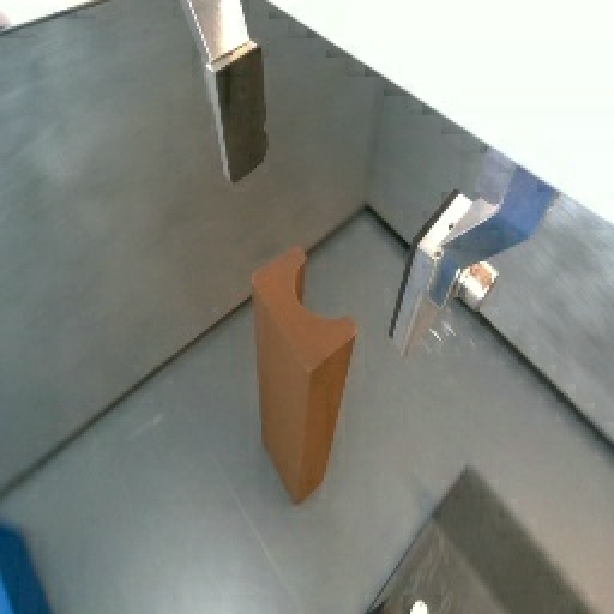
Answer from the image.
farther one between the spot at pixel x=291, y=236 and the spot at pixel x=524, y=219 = spot at pixel x=291, y=236
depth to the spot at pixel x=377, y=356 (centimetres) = 34
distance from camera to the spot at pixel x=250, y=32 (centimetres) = 34
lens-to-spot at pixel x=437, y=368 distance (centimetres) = 34
